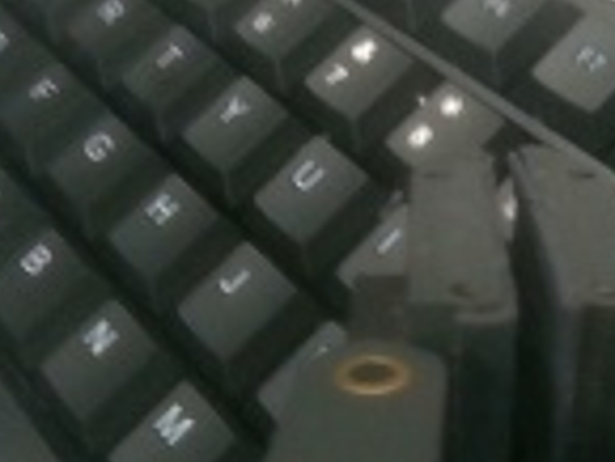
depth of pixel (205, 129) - 0.148 meters
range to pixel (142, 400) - 0.133 meters
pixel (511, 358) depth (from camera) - 0.072 meters
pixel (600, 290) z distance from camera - 0.071 meters
